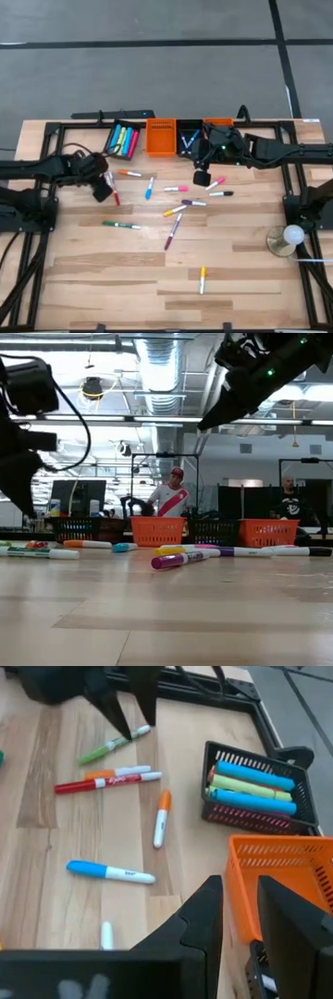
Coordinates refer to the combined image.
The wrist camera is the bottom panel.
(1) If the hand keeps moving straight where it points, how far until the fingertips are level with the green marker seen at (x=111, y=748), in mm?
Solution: 335mm in the pointing direction.
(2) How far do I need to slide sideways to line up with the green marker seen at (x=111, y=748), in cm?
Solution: Should be 15.0cm left.
